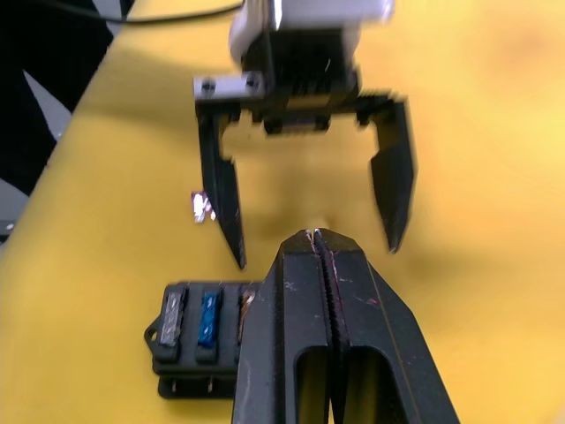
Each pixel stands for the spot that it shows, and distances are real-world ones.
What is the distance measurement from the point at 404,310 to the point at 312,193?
0.153 meters

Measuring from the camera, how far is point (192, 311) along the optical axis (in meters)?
0.157

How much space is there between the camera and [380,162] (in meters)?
0.180

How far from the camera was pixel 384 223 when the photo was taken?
17.6 centimetres

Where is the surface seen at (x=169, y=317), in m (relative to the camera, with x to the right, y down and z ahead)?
(-0.049, 0.049, 0.153)

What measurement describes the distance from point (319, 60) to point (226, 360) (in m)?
0.133

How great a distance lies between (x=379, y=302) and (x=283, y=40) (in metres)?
0.117

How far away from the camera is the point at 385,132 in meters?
0.177

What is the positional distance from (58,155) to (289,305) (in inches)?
9.27

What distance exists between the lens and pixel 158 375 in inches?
5.89

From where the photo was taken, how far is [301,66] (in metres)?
0.145

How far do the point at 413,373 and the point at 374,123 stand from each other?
14.9 cm

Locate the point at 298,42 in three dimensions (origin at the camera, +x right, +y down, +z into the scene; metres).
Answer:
(0.008, -0.068, 0.143)

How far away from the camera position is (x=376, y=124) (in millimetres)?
183

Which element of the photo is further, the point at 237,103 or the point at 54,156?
the point at 54,156

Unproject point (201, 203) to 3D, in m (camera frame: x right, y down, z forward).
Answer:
(-0.047, -0.002, 0.209)

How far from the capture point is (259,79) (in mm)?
151

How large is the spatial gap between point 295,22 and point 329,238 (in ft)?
0.231

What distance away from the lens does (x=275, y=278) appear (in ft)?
0.236

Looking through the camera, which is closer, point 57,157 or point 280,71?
point 280,71
